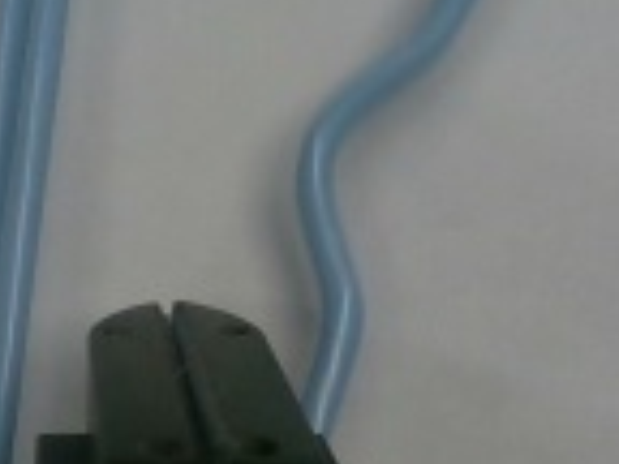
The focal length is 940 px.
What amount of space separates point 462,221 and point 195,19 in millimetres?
43

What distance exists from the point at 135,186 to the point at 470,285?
0.044 meters

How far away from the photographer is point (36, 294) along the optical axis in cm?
11.5

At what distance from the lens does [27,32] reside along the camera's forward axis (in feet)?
0.408

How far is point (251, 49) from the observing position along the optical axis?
0.420 ft

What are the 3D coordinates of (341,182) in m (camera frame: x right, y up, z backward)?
(0.003, 0.006, -0.125)

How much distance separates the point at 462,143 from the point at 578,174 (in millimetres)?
15

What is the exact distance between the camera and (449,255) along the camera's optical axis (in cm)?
12.4

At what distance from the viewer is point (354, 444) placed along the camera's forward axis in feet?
0.380

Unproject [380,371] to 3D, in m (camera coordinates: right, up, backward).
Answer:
(0.008, -0.017, -0.119)

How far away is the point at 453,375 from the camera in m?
0.120

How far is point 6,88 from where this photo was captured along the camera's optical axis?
121 mm

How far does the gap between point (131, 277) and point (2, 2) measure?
4.2 centimetres

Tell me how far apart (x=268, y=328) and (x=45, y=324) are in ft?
0.092

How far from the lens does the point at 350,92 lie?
0.127 meters

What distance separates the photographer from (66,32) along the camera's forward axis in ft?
0.409

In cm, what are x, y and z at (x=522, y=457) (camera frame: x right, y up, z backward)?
(2.5, -2.7, -11.8)
